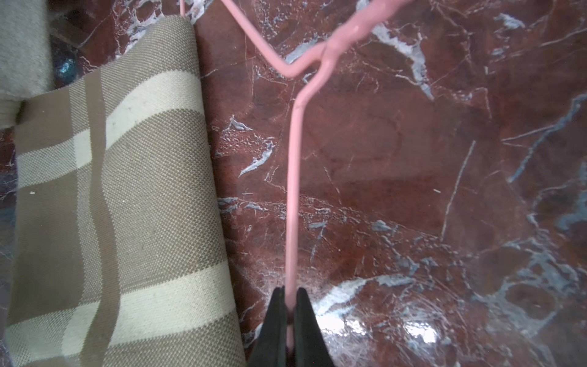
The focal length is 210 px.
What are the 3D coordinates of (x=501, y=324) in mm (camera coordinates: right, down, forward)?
(120, 76, 116)

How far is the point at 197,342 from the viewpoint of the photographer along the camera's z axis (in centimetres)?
13.2

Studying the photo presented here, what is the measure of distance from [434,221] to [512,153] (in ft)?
0.19

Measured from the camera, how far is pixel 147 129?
159 mm

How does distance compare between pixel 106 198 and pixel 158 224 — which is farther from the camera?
pixel 106 198

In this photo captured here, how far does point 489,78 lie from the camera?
5.01 inches

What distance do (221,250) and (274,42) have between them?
6.32 inches

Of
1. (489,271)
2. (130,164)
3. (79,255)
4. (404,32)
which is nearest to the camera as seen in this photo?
(489,271)

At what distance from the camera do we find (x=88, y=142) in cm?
19.4

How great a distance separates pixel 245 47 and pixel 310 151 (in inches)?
4.12

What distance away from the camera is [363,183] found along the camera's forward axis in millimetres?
143

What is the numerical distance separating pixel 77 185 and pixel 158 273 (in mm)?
132

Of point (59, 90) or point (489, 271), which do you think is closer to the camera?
point (489, 271)

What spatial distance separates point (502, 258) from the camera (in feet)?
0.39

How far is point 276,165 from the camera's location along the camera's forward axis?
16.2cm

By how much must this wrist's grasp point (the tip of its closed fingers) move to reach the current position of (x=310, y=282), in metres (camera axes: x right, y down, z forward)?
(0.015, 0.017, 0.052)

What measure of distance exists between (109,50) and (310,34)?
227mm

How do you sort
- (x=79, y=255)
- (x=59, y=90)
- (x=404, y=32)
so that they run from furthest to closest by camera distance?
(x=59, y=90), (x=79, y=255), (x=404, y=32)

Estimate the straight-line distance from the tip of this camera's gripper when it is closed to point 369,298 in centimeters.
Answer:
7.0

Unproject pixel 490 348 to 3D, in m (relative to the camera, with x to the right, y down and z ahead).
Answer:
(0.114, 0.089, 0.116)

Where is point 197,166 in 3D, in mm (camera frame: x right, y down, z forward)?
(-69, -10, 155)

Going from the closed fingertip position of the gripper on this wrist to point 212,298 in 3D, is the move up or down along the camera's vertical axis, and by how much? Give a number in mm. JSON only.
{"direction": "down", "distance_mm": 23}

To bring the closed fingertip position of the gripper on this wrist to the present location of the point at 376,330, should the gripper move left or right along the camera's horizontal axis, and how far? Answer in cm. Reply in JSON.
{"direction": "right", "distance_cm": 5.6}

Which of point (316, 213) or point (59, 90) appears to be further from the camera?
point (59, 90)

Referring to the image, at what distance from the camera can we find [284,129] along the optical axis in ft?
0.53

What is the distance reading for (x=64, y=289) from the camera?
0.19 meters

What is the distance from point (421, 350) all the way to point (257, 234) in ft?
0.41
